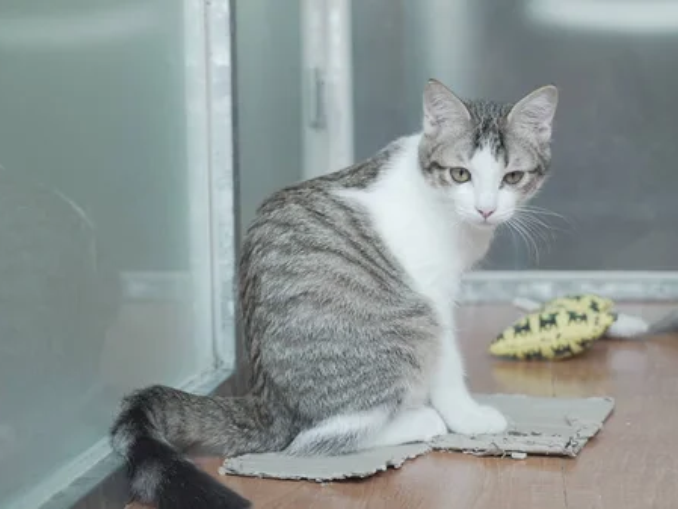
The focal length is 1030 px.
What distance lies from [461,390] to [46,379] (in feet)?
2.61

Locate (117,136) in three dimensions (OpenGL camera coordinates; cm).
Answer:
(-39, 21, -180)

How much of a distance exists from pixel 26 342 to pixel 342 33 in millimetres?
2523

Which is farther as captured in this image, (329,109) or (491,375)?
(329,109)

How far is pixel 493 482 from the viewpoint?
169 centimetres

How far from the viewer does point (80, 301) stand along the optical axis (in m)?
1.62

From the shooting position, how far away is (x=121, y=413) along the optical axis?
5.29 ft

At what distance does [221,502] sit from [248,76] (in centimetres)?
139

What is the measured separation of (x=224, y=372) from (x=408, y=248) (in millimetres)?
597

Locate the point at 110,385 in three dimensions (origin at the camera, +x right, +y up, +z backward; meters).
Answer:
(-0.40, -0.23, -1.78)

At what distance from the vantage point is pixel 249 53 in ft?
8.29

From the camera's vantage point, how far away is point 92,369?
1.69m

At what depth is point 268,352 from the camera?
71.0 inches

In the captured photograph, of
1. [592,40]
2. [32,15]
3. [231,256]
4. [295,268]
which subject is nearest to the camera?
[32,15]

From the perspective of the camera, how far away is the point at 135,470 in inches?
57.3

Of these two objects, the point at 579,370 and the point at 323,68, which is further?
the point at 323,68

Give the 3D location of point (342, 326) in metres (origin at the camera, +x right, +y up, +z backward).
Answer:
(0.01, -0.13, -1.77)

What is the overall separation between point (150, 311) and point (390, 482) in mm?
598

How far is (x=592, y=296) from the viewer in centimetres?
281

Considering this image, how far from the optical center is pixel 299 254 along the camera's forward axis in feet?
6.04

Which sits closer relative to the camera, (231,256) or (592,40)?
(231,256)

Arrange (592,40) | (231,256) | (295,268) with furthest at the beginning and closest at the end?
(592,40), (231,256), (295,268)

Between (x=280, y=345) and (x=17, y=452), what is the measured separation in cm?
52
